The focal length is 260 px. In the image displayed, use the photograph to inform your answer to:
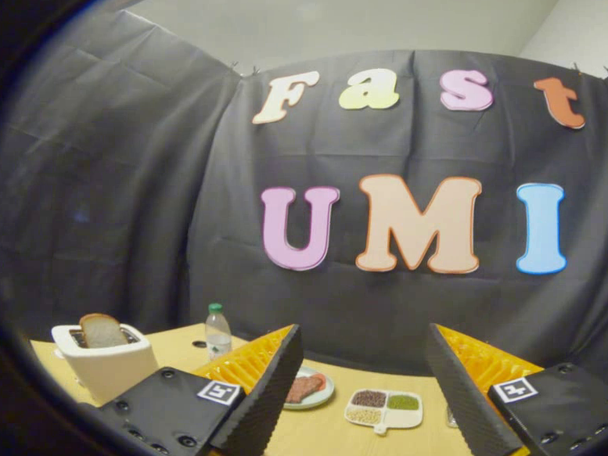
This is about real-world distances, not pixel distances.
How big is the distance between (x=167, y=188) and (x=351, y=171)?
0.746 m

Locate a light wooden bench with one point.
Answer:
(365, 451)

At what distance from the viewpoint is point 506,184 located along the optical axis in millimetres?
562

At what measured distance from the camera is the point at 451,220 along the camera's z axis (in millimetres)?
615

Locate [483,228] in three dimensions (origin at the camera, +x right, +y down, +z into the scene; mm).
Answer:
(485, 3, 575)

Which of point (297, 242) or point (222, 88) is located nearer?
point (297, 242)

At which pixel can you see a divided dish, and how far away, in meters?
(384,409), 0.399 meters

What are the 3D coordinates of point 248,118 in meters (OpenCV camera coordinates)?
(-0.282, -0.556, 1.054)

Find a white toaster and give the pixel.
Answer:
(103, 365)

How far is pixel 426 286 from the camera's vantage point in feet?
2.053

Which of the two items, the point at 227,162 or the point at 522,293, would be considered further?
the point at 227,162

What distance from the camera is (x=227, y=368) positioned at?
0.093 m

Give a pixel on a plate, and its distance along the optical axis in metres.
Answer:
(314, 402), 0.434 metres

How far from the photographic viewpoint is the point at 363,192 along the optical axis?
75.1 centimetres

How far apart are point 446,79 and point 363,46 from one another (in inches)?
25.01

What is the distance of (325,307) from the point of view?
2.507ft

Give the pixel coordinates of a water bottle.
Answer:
(217,332)

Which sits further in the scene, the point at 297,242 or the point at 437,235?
the point at 297,242

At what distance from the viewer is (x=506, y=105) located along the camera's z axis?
1.946 feet

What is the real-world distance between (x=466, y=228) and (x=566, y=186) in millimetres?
399

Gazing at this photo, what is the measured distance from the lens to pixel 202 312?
38.52 inches

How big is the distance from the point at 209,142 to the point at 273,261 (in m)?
0.715
